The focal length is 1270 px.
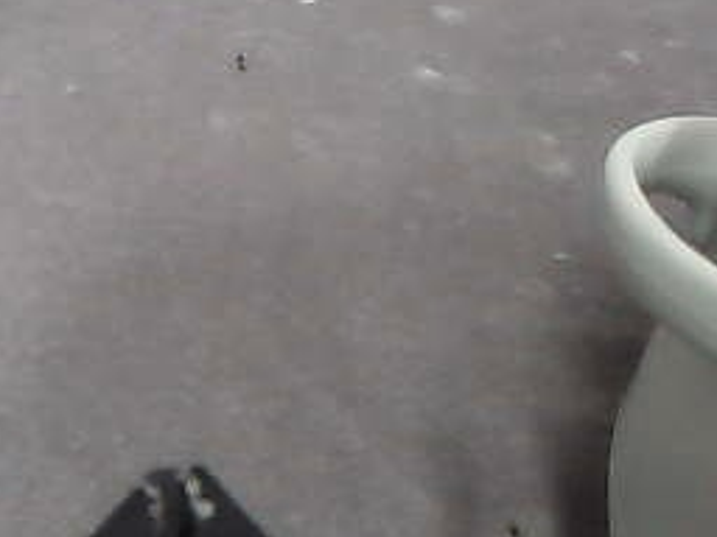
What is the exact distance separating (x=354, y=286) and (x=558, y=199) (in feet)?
0.332

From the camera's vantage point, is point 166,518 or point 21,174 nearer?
point 166,518

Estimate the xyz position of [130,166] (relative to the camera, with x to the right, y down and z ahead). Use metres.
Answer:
(-0.078, -0.035, 0.428)

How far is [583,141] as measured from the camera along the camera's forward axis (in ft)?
1.637

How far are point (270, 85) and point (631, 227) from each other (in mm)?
320

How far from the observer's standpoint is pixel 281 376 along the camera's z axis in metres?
0.348

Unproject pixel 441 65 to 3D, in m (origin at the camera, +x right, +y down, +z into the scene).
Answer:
(0.034, -0.085, 0.538)

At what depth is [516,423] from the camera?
0.349 m

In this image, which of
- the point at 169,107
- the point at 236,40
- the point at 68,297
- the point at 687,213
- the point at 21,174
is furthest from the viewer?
the point at 236,40

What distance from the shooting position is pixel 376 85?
20.20 inches

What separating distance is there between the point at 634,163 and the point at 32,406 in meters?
0.175

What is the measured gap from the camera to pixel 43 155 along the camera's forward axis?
0.426 meters

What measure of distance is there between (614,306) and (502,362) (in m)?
0.052

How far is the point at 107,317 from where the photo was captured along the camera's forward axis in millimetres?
356

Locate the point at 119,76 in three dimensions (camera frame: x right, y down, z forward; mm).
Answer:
(-92, -75, 485)

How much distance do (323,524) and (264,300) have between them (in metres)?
0.090

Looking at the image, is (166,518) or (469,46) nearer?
(166,518)

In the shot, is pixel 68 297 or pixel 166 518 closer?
pixel 166 518

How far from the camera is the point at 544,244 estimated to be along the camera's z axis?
16.90 inches

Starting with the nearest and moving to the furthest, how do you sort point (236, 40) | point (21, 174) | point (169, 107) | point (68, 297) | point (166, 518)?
point (166, 518) → point (68, 297) → point (21, 174) → point (169, 107) → point (236, 40)

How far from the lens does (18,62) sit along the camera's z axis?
0.481 meters

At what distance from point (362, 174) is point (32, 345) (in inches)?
6.03

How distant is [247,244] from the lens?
40.0 cm
